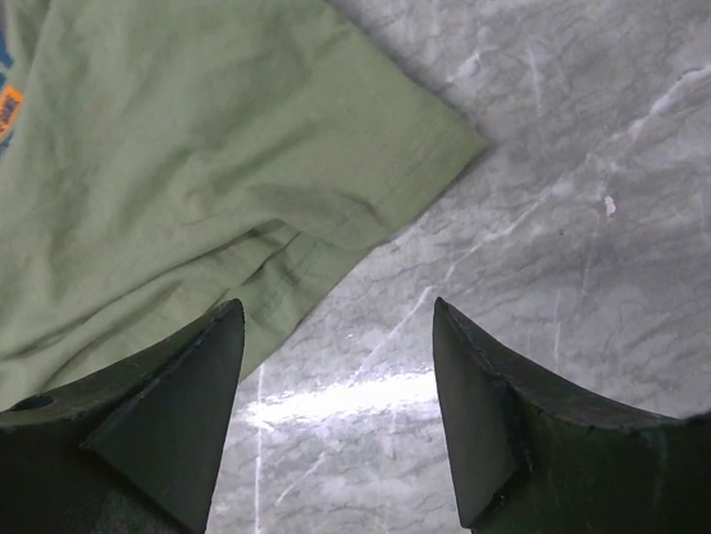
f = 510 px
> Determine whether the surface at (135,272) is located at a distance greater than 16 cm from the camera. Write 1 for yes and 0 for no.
1
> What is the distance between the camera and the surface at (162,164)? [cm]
27.6
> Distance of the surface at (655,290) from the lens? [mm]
203
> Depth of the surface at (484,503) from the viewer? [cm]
8.8
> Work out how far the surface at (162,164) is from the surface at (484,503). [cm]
24.9
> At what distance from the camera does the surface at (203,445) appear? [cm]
11.1
